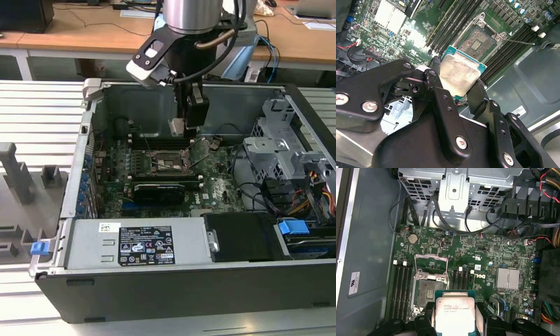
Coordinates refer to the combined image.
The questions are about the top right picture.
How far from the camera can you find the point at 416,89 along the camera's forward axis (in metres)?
0.108

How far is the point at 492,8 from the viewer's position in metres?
0.237

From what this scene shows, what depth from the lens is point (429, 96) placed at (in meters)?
0.091

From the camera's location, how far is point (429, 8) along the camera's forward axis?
0.783 ft

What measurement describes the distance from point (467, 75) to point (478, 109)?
0.038m

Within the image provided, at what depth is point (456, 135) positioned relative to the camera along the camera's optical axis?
64 mm

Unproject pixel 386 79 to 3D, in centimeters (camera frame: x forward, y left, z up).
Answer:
(8.0, 3.5, 0.2)

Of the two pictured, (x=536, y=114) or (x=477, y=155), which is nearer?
(x=477, y=155)

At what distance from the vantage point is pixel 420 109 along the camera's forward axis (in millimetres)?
97

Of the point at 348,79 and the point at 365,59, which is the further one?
the point at 365,59

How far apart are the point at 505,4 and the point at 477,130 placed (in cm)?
23.4

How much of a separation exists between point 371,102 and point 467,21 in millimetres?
234

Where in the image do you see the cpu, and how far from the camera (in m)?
(459, 74), 0.143 m

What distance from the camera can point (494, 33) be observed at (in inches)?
10.16

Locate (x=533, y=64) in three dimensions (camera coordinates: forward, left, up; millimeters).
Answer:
(254, -160, 35)

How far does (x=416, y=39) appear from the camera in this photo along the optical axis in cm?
27.0

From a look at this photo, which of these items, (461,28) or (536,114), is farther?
(461,28)

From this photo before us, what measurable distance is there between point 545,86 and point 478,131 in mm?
185
